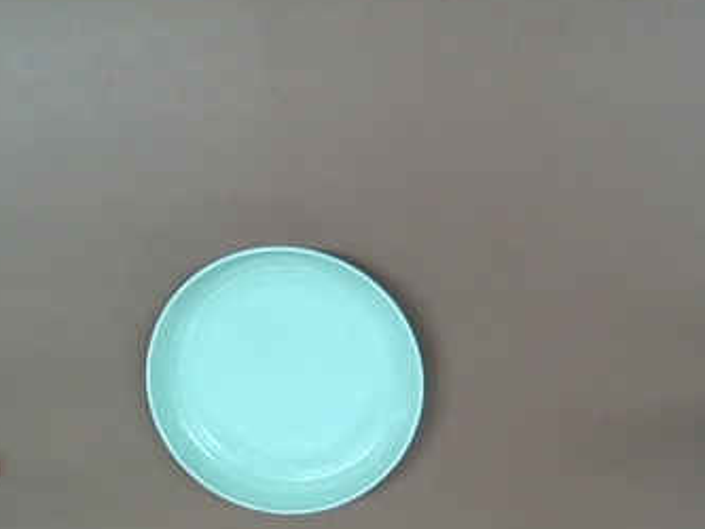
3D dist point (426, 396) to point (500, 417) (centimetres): 6
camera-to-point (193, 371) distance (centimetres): 61
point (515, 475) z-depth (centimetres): 60
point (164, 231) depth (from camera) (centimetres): 60
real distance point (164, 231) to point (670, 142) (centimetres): 36
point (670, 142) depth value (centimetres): 55
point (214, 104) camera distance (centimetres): 59
